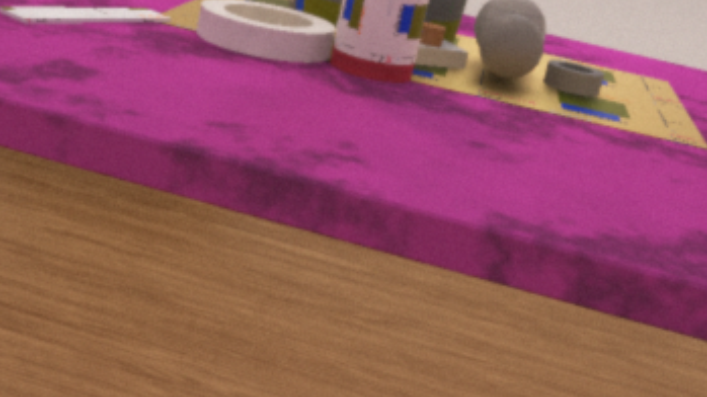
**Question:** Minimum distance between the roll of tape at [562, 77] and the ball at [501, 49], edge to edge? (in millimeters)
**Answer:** 12

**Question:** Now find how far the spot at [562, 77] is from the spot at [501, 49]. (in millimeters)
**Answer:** 66

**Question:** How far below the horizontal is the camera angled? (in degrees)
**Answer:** 18

